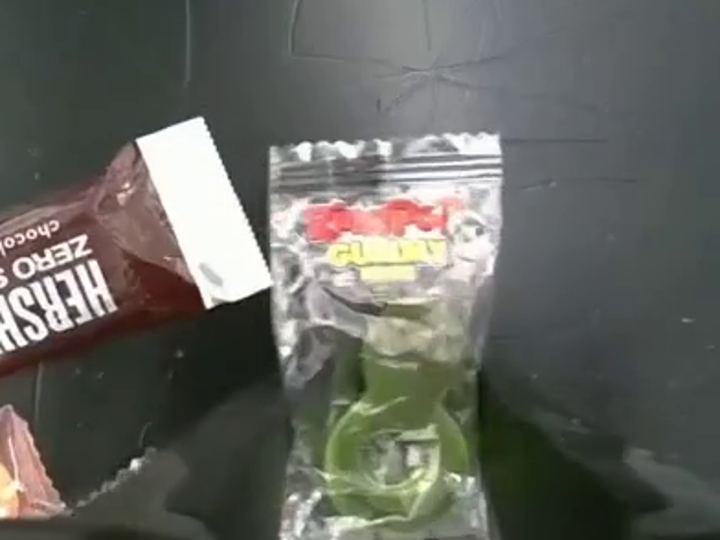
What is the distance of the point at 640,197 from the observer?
0.106 metres

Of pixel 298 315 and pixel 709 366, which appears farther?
pixel 709 366

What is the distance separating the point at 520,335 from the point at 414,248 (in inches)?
1.21

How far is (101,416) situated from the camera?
98 millimetres

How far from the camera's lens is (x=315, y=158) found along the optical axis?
90 millimetres

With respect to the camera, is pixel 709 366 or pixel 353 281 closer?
pixel 353 281

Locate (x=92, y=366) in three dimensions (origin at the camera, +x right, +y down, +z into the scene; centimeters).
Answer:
(-4.5, 1.6, 9.7)

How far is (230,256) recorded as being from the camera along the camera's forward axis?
0.317ft

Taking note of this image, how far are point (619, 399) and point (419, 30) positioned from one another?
73 millimetres

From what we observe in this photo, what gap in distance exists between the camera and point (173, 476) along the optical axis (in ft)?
0.210

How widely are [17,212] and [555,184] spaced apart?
0.089 m

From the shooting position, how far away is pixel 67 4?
0.094m

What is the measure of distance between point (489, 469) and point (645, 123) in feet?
0.209

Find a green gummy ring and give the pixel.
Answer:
[386, 377]

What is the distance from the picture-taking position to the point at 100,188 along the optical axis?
0.094 metres

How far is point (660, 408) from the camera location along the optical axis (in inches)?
4.30

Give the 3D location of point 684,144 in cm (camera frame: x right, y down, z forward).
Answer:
(5.5, -2.1, 10.6)
